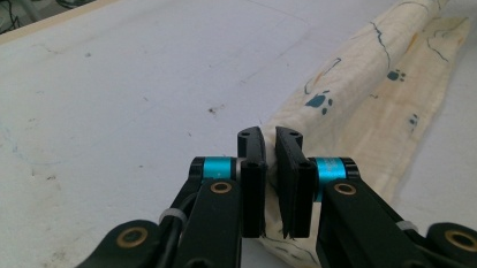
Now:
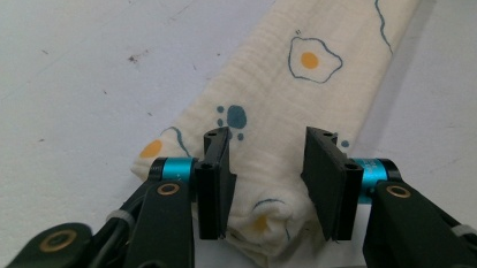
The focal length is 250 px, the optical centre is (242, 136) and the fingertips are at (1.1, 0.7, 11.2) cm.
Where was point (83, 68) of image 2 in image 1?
[173, 114]
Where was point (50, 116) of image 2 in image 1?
[147, 148]
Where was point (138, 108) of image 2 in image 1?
[215, 150]
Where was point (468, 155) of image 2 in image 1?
out of view
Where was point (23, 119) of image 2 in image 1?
[128, 148]
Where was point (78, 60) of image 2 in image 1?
[170, 107]
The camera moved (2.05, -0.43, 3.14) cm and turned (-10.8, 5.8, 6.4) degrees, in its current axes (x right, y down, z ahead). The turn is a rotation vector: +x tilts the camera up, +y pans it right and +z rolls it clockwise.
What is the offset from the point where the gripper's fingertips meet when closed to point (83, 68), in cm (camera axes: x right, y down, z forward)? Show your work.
Match in image 1: (173, 114)
Lens distortion: small
Without the rotation = (173, 114) rotated by (10.8, -5.8, -6.4) degrees = (137, 74)
Parallax in x = 137 - 83 = 54 px
Pixels from centre = 137 - 242 = -105 px
Depth = (focal length * move right - pixels from centre * move ahead) / parallax = (250 * 2.05 - (-105) * 3.14) / 54 = (512.5 - (-329.7)) / 54 = 842.2 / 54 = 15.6 cm
Right of the camera = (x - centre x) * depth / focal length = (83 - 242) * 15.6 / 250 = -9.9 cm
Down from the camera = (y - centre y) * depth / focal length = (68 - 136) * 15.6 / 250 = -4.2 cm
Offset = (right, down, depth) - fingertips = (-9.9, -4.2, 15.6) - (1.1, 0.7, 11.2) = (-11.0, -4.9, 4.4) cm
If I closed now, would that point be between the fingertips? no
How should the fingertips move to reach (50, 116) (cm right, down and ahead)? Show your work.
Match in image 1: (147, 148)
Lens distortion: small
Without the rotation = (147, 148) rotated by (10.8, -5.8, -6.4) degrees = (116, 113)
Parallax in x = 116 - 50 = 66 px
Pixels from centre = 116 - 242 = -126 px
Depth = (focal length * move right - pixels from centre * move ahead) / parallax = (250 * 2.05 - (-126) * 3.14) / 66 = (512.5 - (-395.64)) / 66 = 908.14 / 66 = 13.8 cm
Right of the camera = (x - centre x) * depth / focal length = (50 - 242) * 13.8 / 250 = -10.6 cm
Down from the camera = (y - centre y) * depth / focal length = (116 - 136) * 13.8 / 250 = -1.1 cm
Offset = (right, down, depth) - fingertips = (-10.6, -1.1, 13.8) - (1.1, 0.7, 11.2) = (-11.7, -1.8, 2.6) cm
If I closed now, would that point be between the fingertips? no
